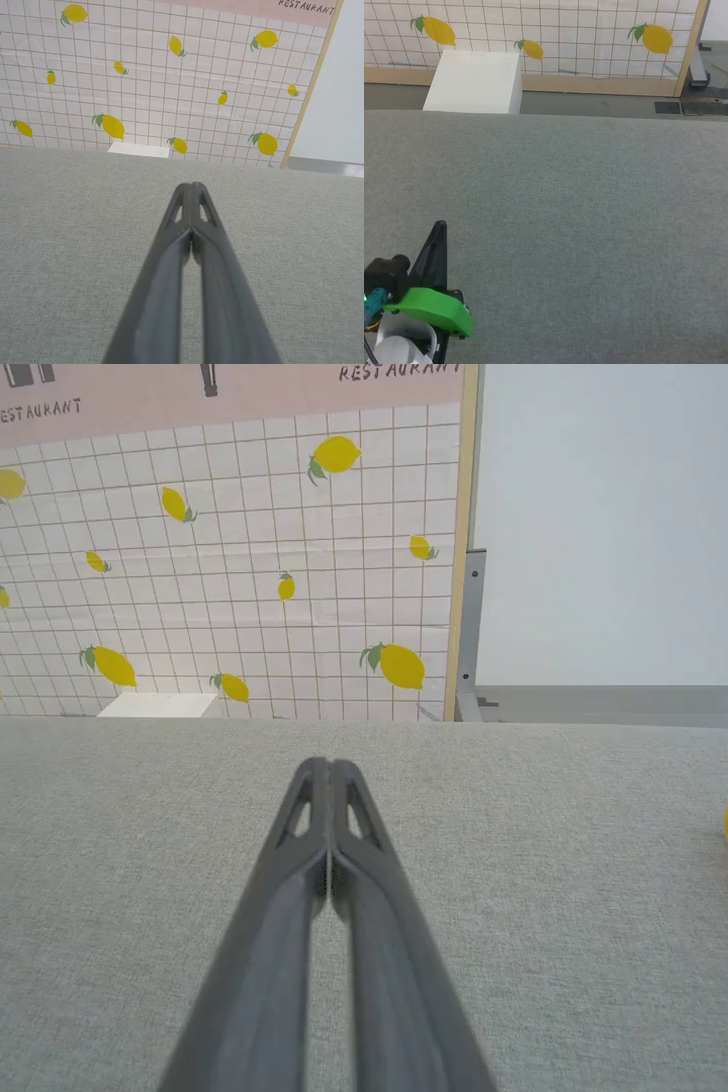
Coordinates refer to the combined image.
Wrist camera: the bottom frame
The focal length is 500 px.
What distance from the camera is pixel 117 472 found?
2.637 feet

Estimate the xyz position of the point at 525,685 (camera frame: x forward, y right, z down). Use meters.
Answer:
(1.131, 0.352, -0.094)

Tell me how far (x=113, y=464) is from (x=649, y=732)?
2.866 ft

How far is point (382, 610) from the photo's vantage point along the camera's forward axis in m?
0.89

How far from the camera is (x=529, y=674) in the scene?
1.12 m

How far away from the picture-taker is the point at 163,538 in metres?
0.86

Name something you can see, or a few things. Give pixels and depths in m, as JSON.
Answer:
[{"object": "pink panel", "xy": [147, 405], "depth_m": 0.753}]

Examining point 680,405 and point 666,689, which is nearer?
point 680,405

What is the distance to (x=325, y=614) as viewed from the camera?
2.969 ft

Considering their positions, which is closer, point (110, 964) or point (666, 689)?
point (110, 964)

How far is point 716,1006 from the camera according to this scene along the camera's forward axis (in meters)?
0.22

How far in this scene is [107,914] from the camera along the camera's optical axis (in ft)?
0.84

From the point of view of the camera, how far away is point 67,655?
99.4 cm

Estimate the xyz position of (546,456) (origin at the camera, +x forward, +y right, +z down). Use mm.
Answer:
(907, 319, -479)

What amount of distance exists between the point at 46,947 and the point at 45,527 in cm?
89.5

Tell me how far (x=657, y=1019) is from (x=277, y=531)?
817mm

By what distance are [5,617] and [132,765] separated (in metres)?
0.84

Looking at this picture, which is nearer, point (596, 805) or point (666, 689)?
point (596, 805)
